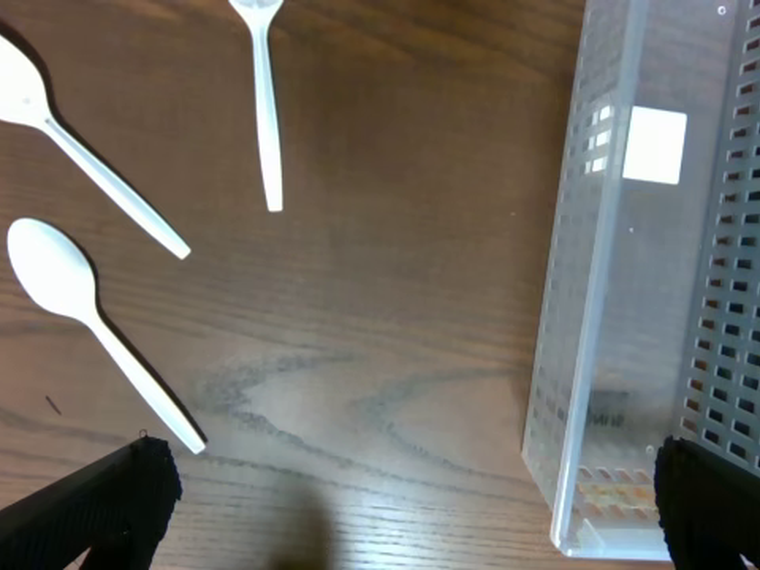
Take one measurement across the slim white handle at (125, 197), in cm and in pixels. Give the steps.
Physical size: about 10.5 cm
Endpoints: (47, 119), (184, 256)
Size in pixels = sqrt((184 - 47)^2 + (256 - 119)^2) = 194 px
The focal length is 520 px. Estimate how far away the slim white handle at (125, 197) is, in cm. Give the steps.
Depth = focal length * physical size / size in pixels = 520 * 10.5 / 194 = 28.1 cm
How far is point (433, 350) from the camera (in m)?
0.326
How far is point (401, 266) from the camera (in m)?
0.318
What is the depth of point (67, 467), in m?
0.305
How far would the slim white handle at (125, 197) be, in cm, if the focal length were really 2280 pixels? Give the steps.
Depth = focal length * physical size / size in pixels = 2280 * 10.5 / 194 = 123.4 cm
